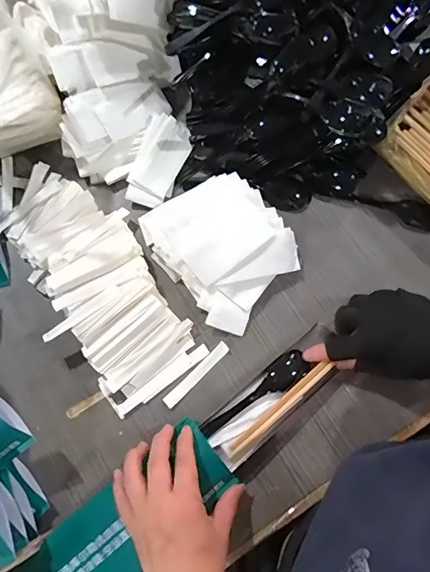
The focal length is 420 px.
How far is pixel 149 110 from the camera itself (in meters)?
0.51

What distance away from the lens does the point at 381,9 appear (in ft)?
1.52

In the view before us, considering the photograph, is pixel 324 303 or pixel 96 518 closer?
pixel 96 518

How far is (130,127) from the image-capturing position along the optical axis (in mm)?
499

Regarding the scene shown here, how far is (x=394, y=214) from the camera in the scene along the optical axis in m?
0.50

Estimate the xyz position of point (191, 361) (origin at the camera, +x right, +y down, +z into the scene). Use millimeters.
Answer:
(-26, 82, 451)

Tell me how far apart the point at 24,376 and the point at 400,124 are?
1.665 feet

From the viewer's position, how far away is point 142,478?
1.237ft

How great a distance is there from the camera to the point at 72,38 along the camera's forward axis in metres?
0.46

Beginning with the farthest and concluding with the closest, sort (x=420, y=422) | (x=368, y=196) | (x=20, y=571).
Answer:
(x=368, y=196), (x=420, y=422), (x=20, y=571)

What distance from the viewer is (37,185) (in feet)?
1.62

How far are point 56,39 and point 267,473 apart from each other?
52.7 centimetres

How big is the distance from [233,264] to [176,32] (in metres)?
0.29

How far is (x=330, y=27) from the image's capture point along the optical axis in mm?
446

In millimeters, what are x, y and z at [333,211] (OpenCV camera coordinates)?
(144, -91, 504)

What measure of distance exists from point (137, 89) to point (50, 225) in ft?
0.64

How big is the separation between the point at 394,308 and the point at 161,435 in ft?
0.88

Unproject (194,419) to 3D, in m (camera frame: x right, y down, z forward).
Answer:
(-0.022, 0.144, 0.449)

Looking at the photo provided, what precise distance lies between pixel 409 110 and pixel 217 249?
0.28 meters

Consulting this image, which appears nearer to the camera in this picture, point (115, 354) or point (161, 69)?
point (115, 354)

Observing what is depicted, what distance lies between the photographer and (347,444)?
1.428ft

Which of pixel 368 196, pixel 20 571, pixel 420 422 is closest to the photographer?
pixel 20 571
